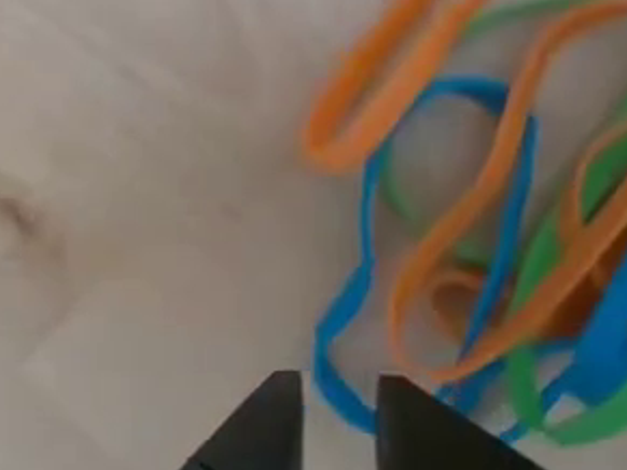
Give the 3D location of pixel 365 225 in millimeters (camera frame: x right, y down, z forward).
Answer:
(10, -2, 137)

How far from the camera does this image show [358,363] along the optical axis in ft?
0.477

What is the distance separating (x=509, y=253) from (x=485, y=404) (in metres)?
0.034

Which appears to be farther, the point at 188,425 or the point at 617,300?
the point at 188,425

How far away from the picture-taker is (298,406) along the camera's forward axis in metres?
0.090

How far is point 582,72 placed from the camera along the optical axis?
0.134 m

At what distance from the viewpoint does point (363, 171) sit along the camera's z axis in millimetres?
138

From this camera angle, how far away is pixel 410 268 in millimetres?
136

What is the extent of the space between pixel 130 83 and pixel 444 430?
89mm

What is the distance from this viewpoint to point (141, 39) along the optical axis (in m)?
0.133

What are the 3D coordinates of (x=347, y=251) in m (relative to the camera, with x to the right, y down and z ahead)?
(0.007, 0.003, 0.141)

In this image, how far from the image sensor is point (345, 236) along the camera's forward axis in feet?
0.461

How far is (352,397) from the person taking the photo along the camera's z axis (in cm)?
14.5

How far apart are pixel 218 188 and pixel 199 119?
14 mm

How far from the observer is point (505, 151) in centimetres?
13.2

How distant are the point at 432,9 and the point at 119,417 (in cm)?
10.3

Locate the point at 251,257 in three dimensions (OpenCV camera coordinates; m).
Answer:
(-0.013, 0.005, 0.141)

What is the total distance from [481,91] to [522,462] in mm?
77
